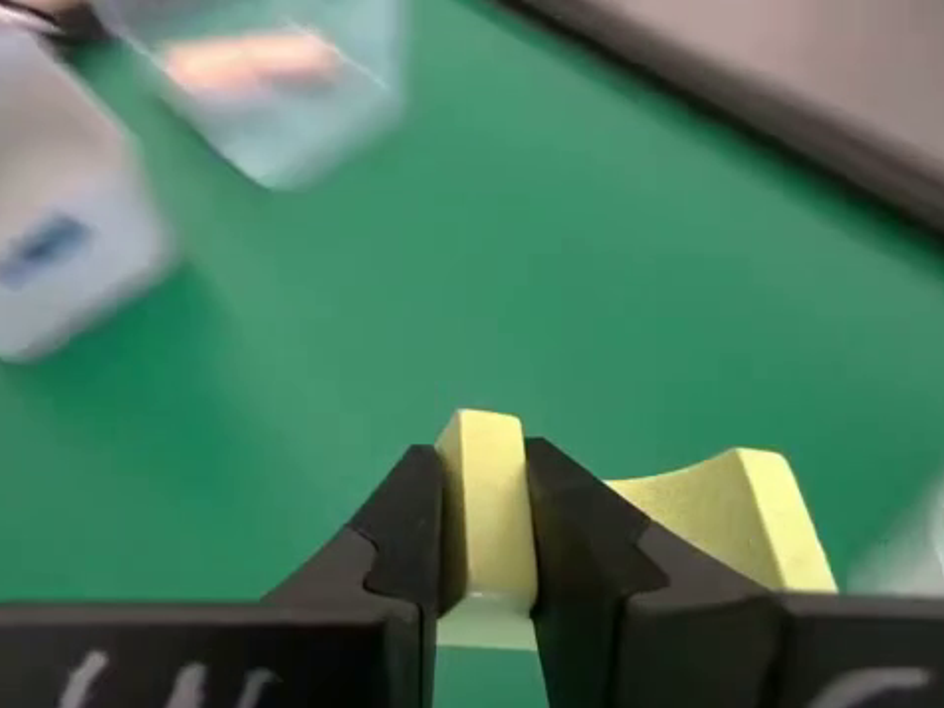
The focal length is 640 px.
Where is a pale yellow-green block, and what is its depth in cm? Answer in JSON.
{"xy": [478, 443], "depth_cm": 9.5}
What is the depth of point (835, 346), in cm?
30.8
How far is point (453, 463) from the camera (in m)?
0.096
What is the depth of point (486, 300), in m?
0.347
